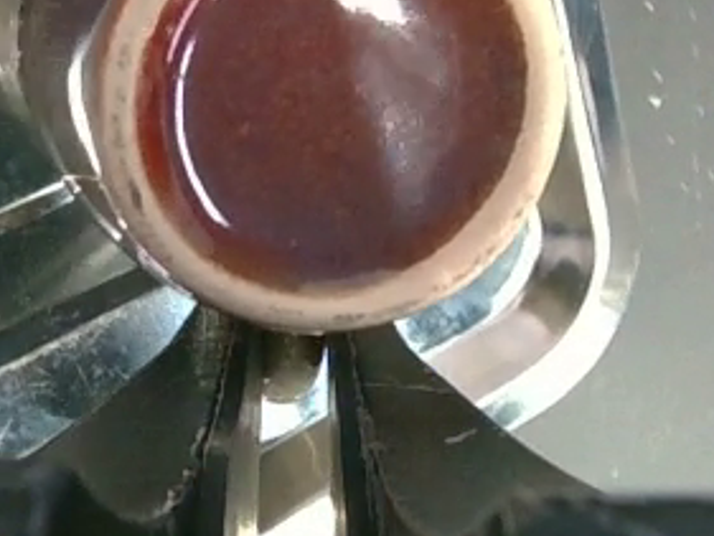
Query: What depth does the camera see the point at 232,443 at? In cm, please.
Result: Approximately 9.1 centimeters
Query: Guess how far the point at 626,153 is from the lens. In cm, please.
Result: Approximately 21.7 centimeters
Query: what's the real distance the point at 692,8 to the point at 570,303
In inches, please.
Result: Approximately 2.9 inches
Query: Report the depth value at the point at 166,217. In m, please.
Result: Approximately 0.084 meters
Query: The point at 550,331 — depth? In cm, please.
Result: Approximately 22.3 centimeters
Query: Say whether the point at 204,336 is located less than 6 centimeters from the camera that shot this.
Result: No
